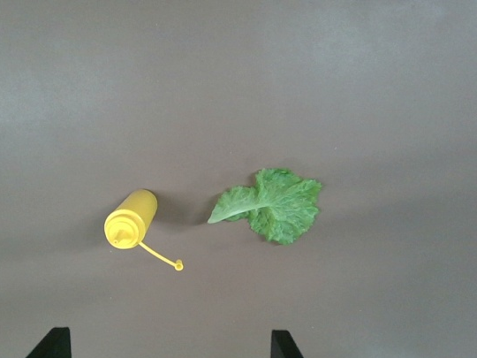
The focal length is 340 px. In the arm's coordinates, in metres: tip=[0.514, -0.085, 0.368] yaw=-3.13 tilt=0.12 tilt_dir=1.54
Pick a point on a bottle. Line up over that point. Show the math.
Bottle: pixel (131, 221)
Where the gripper would land: (187, 196)
Error right in the image: about -0.061 m
Error up in the image: about 0.000 m
Image right, in the arm's axes = (cos(yaw), sin(yaw)) = (cos(-3.13), sin(-3.13)) = (-1.000, -0.012)
Image up, in the arm's axes = (-sin(yaw), cos(yaw)) = (0.012, -1.000)
Move = error right * image right + error up * image up = -0.061 * (-1.000, -0.012) + 0.000 * (0.012, -1.000) = (0.061, 0.001) m
New position = tip + move = (0.514, -0.085) + (0.061, 0.001) = (0.575, -0.084) m
Distance to move = sqrt(0.061^2 + 0.001^2) = 0.061 m
Lined up to begin with (within 0.02 m)? 0.061 >= 0.02, so no
